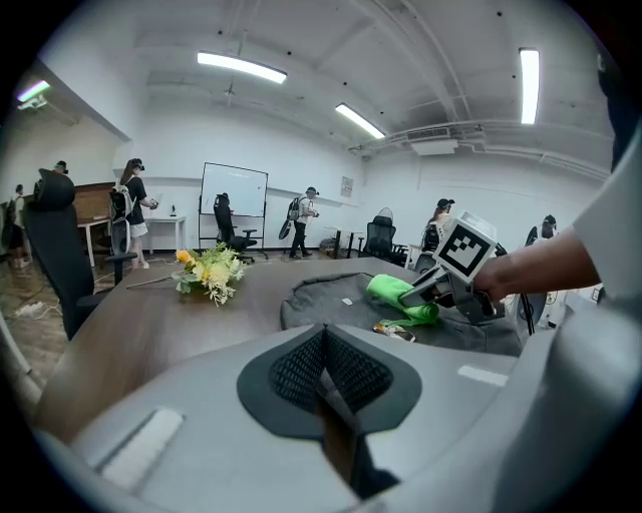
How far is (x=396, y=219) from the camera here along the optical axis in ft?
11.854

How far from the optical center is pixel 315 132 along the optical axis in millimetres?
3116

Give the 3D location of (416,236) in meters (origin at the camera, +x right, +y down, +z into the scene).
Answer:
(2.224, -0.338, 3.211)

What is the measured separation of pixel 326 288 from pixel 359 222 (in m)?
4.476

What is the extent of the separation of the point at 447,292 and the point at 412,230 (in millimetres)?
3719

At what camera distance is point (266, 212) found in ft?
10.240

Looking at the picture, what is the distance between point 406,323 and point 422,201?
12.370 ft

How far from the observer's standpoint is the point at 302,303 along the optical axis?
0.286 meters

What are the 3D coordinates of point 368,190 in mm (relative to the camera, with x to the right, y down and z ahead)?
(1389, -1805, 4228)

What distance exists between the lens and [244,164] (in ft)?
8.402

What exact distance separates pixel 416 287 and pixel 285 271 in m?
0.420

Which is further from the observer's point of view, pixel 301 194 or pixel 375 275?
pixel 301 194

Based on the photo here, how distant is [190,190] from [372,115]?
3886 millimetres

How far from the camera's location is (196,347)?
170mm

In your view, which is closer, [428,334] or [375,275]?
[428,334]

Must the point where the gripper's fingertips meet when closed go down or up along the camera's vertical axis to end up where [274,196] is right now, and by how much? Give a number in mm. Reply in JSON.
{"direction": "up", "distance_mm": 1242}

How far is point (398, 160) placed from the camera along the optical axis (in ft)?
11.183

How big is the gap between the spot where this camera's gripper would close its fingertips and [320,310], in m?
0.191

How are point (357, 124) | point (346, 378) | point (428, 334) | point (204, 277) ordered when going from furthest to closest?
point (357, 124)
point (204, 277)
point (428, 334)
point (346, 378)

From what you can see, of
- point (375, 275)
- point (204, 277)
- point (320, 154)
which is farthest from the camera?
point (320, 154)

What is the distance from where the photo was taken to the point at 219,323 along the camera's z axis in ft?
0.768

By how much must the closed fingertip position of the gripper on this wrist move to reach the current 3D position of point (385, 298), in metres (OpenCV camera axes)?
(0.119, 0.040, 0.172)

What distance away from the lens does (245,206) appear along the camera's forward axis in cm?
259.4

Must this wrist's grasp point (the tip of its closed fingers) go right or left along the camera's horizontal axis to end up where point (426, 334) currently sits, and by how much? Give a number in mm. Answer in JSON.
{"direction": "right", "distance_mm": 179}

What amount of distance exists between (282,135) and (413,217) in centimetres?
352.1

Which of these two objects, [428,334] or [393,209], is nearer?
[428,334]

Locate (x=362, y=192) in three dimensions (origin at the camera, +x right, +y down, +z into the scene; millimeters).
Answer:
(1253, -1808, 4415)
